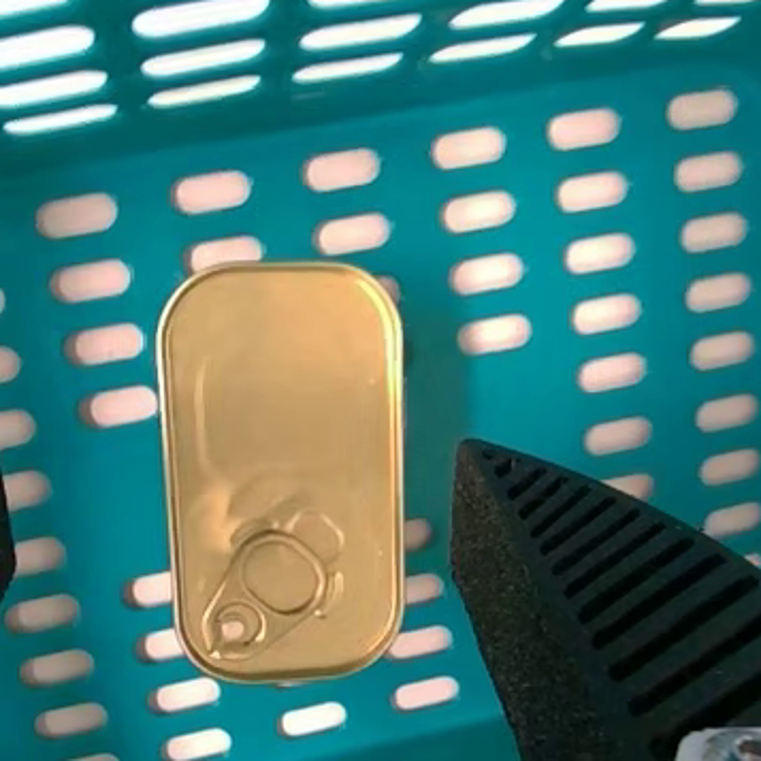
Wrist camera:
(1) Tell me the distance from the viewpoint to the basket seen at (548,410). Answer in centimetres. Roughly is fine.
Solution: 26 centimetres
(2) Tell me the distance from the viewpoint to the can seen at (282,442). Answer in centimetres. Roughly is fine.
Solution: 20 centimetres
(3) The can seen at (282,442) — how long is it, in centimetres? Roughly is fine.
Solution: 10 centimetres
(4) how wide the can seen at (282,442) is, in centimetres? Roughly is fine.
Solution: 6 centimetres
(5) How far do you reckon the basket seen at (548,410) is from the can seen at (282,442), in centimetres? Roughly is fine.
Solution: 10 centimetres
